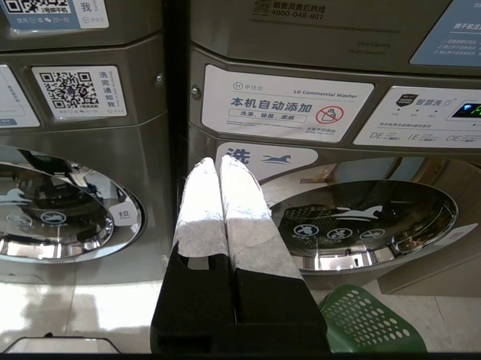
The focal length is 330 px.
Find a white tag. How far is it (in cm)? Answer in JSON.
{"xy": [260, 105], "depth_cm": 39.9}
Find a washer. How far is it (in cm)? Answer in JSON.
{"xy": [371, 149], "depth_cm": 45.5}
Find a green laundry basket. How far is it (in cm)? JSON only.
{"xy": [369, 329], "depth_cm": 97.0}
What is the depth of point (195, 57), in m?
0.374
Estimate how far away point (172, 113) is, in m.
0.508
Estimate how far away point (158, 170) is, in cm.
59.7
